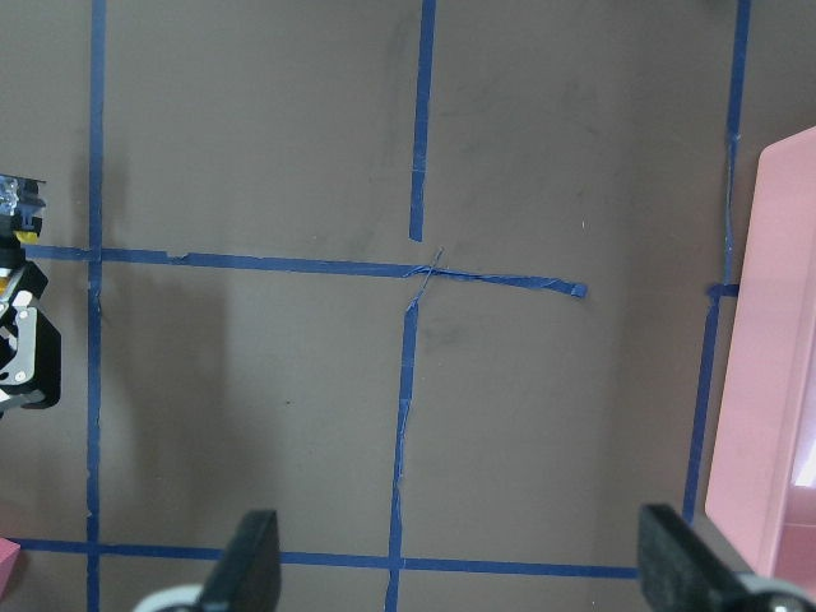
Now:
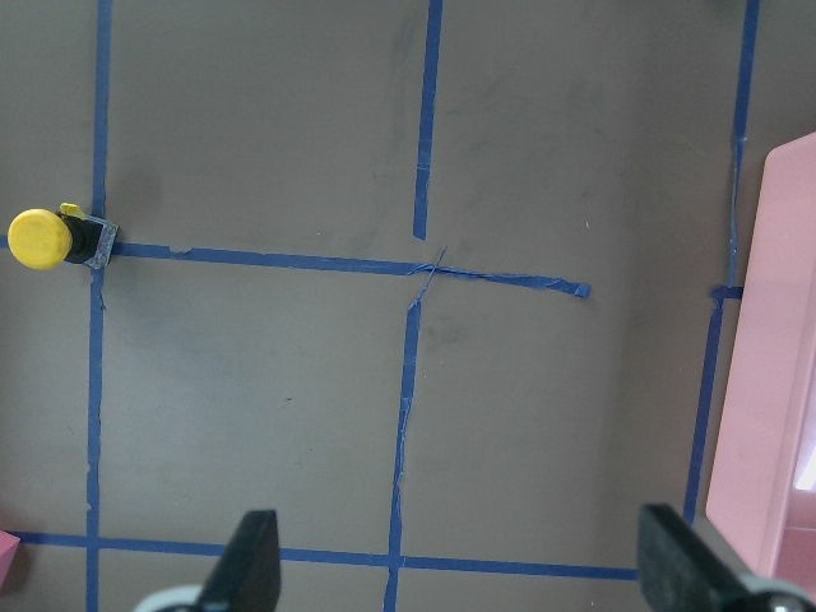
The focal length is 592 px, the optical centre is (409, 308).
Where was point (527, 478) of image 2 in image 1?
[526, 478]
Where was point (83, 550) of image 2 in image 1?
[84, 556]
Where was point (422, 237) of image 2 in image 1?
[419, 239]
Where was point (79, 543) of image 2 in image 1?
[80, 550]
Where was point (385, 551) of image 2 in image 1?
[386, 553]
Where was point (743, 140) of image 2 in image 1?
[737, 139]
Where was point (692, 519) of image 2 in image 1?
[692, 518]
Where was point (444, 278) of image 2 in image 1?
[441, 280]
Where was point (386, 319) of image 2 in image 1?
[384, 321]
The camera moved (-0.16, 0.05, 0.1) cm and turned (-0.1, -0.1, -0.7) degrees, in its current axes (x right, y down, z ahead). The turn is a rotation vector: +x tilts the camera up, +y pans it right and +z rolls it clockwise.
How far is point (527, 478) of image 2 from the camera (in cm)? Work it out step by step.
Same point in image 1: (526, 478)
Lens distortion: small
With the camera's turn undone = (526, 478) rotated by (0.1, 0.1, 0.7) degrees = (525, 478)
Shift in x = 525 - 527 = -2 px, too small to triangulate
Estimated depth ~ 47.2 cm
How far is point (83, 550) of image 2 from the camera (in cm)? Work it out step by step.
Same point in image 1: (84, 556)
Lens distortion: small
With the camera's turn undone = (84, 556) rotated by (0.1, 0.1, 0.7) degrees = (83, 551)
Shift in y = 551 - 550 = 1 px, too small to triangulate
Estimated depth ~ 47.4 cm
